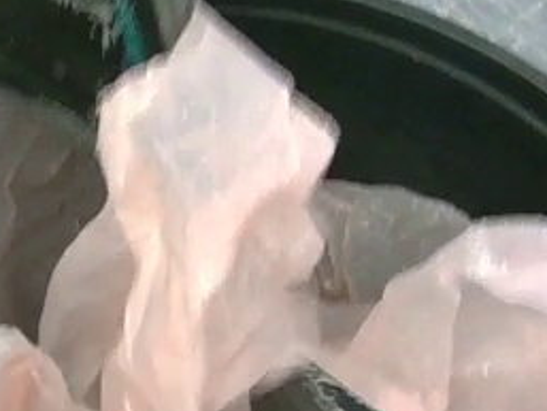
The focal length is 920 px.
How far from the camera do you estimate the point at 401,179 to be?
29.6 cm

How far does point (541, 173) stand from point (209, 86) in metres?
0.146

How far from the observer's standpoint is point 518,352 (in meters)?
0.152

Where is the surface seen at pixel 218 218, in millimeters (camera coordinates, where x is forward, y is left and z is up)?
(128, 8, -2)

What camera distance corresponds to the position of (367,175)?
29.9 cm

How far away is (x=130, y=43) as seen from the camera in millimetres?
147

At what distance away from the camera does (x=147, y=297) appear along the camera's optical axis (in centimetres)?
12.0

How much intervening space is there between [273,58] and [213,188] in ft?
0.472

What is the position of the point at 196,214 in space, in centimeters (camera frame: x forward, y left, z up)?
(12.7, 1.1, -0.1)

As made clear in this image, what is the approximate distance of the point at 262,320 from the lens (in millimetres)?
127

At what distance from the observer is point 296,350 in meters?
0.133

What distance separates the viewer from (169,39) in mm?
147

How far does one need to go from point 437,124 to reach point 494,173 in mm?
21

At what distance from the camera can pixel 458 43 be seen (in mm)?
259

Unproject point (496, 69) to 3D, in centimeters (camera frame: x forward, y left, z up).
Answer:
(25.9, -5.6, 3.5)
